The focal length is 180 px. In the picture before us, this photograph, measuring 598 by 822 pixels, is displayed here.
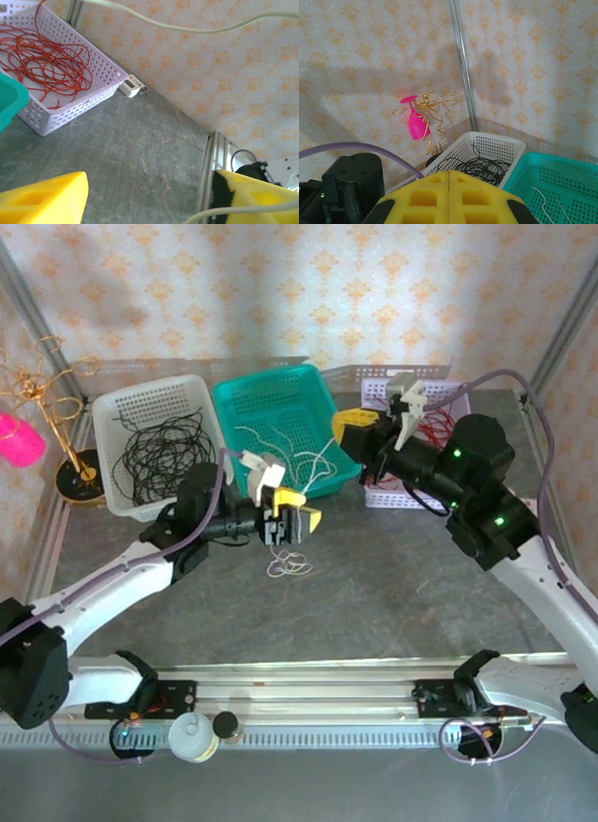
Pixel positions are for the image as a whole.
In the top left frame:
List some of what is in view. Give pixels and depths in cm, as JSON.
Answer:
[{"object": "lilac basket", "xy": [70, 105], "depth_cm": 31.7}]

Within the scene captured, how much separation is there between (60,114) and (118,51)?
1.591ft

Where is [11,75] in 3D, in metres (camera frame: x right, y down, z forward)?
(-0.288, -0.079, 0.387)

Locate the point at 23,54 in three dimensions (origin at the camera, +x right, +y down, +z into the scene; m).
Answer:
(-0.287, -0.134, 0.422)

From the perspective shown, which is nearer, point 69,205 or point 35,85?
point 69,205

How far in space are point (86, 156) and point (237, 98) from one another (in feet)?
1.781

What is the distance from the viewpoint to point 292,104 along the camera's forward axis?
1.954 ft

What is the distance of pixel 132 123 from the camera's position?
0.496m

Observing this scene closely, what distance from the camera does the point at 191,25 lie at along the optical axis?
0.603 metres

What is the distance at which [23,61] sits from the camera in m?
0.431

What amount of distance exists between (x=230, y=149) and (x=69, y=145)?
1.849 feet

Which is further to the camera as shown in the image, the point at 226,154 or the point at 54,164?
the point at 226,154

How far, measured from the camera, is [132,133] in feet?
1.547

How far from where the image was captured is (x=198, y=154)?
56.0 cm

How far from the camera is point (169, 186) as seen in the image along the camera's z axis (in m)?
0.417

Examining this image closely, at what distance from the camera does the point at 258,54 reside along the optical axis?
0.571 m

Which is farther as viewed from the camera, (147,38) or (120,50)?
(120,50)

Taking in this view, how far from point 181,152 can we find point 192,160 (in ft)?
0.139
